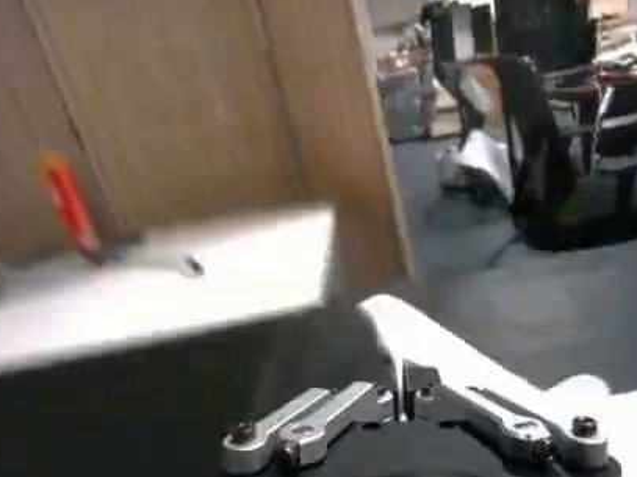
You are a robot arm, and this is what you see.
Is it more than 30 cm from the camera to point (x=149, y=473)? (Y/N)

Y

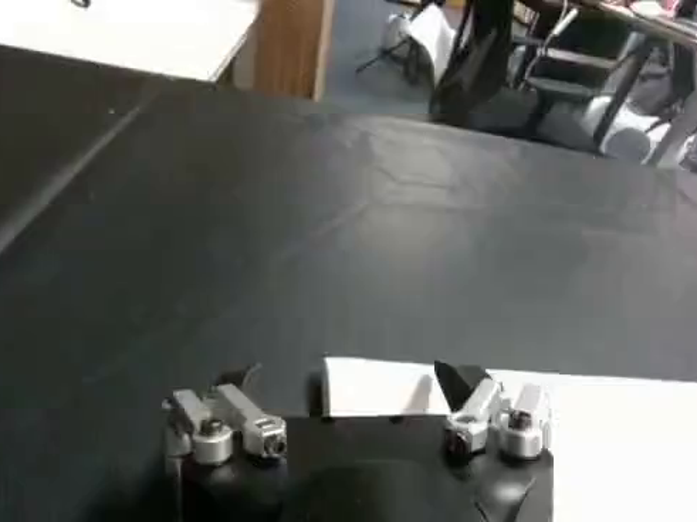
Is it more than 30 cm from the camera to point (x=445, y=142)? (Y/N)

Y

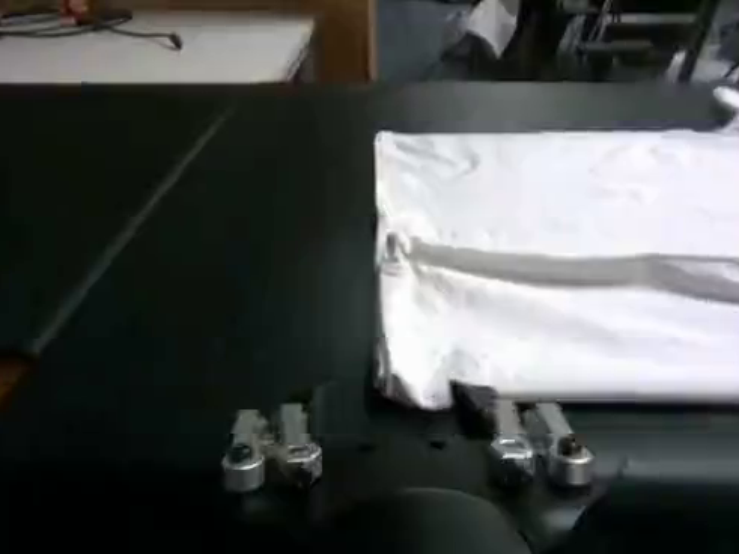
Is it more than 90 cm from the camera to point (x=434, y=127)? (Y/N)

N

